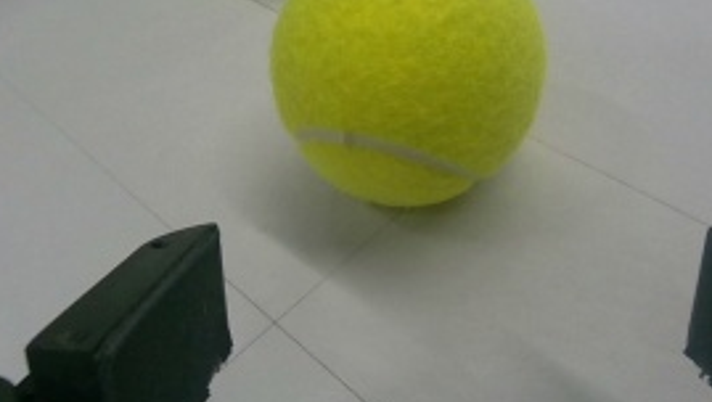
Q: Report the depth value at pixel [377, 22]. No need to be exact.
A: 11 cm
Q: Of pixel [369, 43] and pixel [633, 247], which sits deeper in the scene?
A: pixel [633, 247]
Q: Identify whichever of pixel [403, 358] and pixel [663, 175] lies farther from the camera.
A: pixel [663, 175]
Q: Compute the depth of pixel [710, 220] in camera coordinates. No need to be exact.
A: 14 cm
